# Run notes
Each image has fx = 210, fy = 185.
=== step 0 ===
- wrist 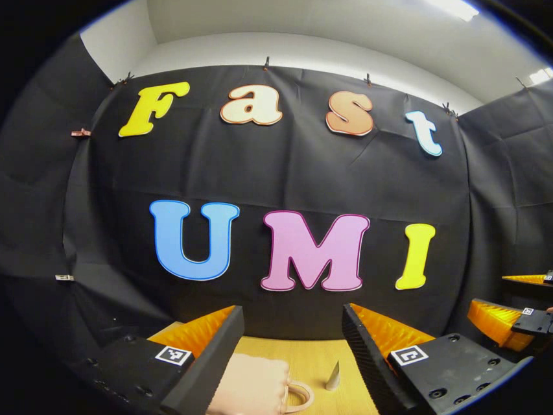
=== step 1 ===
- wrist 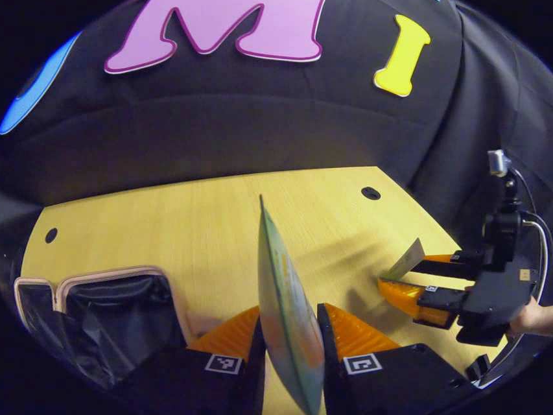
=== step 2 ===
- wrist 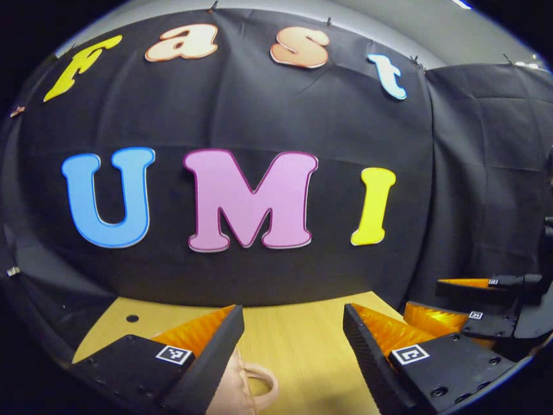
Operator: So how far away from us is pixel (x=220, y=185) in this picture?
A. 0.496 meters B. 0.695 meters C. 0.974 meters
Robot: A. 0.496 meters
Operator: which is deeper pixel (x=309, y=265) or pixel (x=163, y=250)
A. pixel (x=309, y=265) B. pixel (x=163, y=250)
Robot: A. pixel (x=309, y=265)
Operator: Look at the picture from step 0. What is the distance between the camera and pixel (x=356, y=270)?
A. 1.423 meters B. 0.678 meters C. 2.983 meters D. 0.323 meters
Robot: B. 0.678 meters
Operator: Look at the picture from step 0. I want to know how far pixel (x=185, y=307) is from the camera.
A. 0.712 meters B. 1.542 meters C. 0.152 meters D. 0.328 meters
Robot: A. 0.712 meters
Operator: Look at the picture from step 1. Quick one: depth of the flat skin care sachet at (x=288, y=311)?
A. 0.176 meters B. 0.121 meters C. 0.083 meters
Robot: C. 0.083 meters
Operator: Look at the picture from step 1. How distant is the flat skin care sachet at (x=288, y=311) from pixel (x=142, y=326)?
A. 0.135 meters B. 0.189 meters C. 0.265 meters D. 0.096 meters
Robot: C. 0.265 meters
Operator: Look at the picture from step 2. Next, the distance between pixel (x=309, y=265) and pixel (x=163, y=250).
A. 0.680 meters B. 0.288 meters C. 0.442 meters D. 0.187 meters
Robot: C. 0.442 meters
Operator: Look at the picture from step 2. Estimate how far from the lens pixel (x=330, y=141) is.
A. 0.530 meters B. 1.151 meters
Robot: A. 0.530 meters
